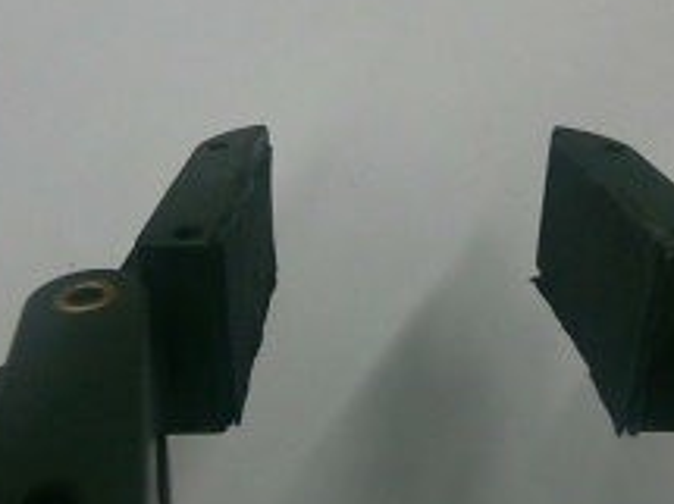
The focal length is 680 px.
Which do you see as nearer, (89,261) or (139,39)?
(89,261)

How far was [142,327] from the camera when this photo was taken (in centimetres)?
7.1

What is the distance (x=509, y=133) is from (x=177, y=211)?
0.309 ft

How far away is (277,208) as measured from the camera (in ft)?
0.502

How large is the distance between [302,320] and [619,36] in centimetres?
10.5

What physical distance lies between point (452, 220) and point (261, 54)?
0.070 meters

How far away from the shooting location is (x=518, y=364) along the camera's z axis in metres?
0.128

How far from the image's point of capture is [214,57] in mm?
178

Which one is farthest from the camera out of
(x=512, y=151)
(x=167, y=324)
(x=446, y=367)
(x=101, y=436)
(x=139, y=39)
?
(x=139, y=39)

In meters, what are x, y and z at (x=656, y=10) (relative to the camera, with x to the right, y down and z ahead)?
(0.081, -0.061, 0.165)

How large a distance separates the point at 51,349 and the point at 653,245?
65mm

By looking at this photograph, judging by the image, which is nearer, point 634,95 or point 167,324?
point 167,324

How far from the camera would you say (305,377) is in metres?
0.134

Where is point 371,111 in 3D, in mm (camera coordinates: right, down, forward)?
(8, -34, 162)

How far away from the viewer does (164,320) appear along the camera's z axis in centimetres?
8.0

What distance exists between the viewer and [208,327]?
0.079 m

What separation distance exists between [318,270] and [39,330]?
78mm

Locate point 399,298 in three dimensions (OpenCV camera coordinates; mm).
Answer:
(13, 9, 138)

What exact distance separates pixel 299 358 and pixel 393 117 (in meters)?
0.062

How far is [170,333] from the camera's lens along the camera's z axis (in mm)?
81

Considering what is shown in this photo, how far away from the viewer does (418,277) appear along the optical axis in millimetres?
140

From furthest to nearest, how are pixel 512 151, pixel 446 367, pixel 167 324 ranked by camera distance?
pixel 512 151, pixel 446 367, pixel 167 324

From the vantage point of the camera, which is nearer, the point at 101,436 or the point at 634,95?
the point at 101,436
